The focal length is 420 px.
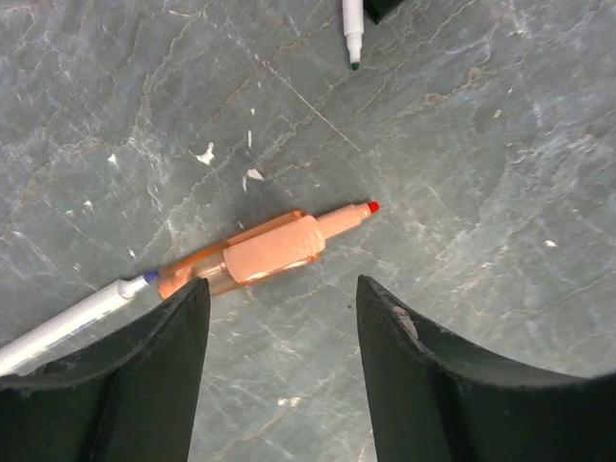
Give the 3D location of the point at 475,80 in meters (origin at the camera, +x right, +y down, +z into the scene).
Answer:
(0.080, -0.072, 0.203)

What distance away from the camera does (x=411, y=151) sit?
208mm

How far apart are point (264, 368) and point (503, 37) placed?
0.206m

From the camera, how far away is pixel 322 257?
0.217 meters

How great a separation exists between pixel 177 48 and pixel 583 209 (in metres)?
0.219

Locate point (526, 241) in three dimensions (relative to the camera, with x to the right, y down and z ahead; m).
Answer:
(0.114, 0.005, 0.223)

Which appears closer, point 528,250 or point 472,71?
point 472,71

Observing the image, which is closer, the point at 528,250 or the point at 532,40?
the point at 532,40

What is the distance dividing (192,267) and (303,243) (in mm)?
56

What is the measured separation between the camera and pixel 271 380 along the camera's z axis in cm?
23.1

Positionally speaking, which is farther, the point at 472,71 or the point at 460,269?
the point at 460,269

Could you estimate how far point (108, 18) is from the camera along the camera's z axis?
0.609ft

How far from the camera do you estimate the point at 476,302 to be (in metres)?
0.229

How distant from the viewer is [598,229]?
8.83 inches

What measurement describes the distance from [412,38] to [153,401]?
188 millimetres

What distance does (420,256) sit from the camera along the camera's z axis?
0.724 feet

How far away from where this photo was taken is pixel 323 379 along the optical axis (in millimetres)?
232

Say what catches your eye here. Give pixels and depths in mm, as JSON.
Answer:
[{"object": "thin white pen", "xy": [61, 328], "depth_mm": 208}, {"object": "orange marker", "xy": [268, 252], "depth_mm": 200}]
